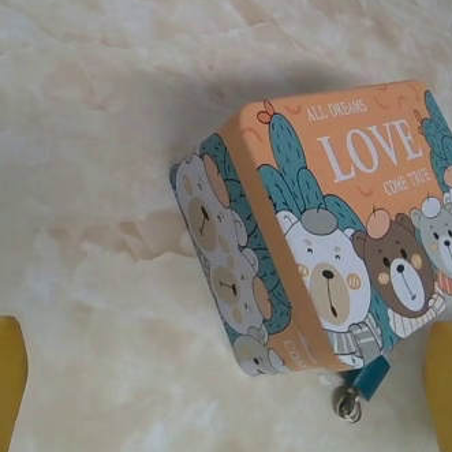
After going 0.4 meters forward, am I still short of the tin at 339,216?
no
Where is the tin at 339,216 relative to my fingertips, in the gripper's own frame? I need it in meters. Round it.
You'd move 0.06 meters to the right, 0.07 meters down and 0.15 meters forward.
